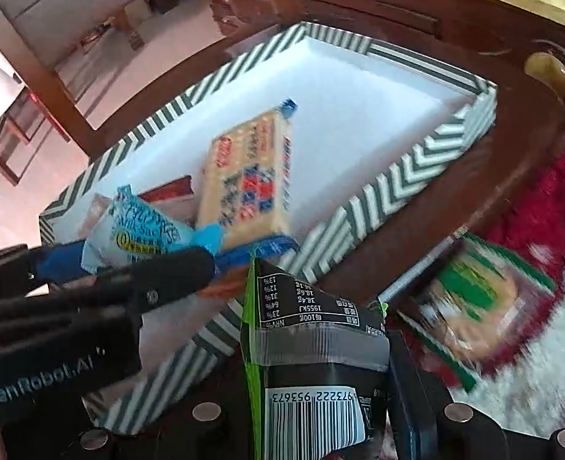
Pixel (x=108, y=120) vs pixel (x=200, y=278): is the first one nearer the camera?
Nope
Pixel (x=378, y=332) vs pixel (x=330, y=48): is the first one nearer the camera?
Yep
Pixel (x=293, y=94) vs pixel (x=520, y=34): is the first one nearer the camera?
Yep
